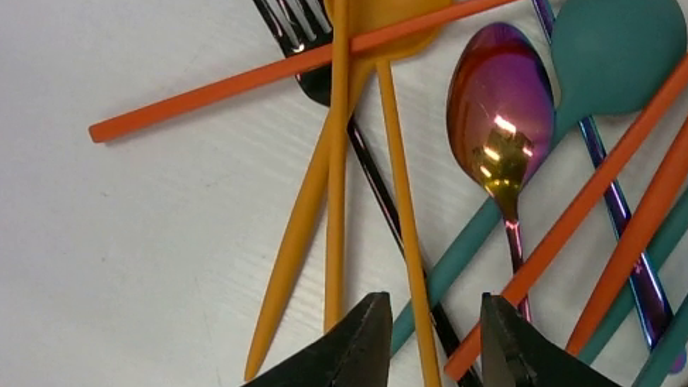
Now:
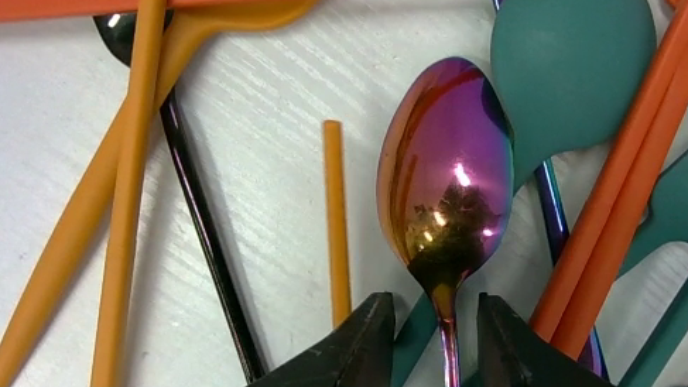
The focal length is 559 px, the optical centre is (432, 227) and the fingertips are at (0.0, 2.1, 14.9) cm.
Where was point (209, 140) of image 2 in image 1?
[382, 145]
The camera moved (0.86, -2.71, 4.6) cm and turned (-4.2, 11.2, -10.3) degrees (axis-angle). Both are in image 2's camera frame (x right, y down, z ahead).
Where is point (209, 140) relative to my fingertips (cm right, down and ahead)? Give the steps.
In image 1: (382, 145)
Lens distortion: small
Corrected for the turn = (382, 145) rotated by (4.2, -11.2, 10.3) degrees = (288, 81)
Parallax in x = 288 - 209 = 79 px
Pixels from centre = 288 - 432 = -144 px
Depth = (focal length * move right - pixels from centre * move ahead) / parallax = (559 * 0.86 - (-144) * 4.6) / 79 = (480.74 - (-662.4)) / 79 = 1143.14 / 79 = 14.5 cm
Right of the camera = (x - centre x) * depth / focal length = (209 - 432) * 14.5 / 559 = -5.8 cm
Down from the camera = (y - centre y) * depth / focal length = (140 - 227) * 14.5 / 559 = -2.3 cm
From the fingertips = (right, down, depth) - fingertips = (-5.8, -2.3, 14.5) - (0.0, 2.1, 14.9) = (-5.8, -4.4, -0.4) cm
Between the fingers? no
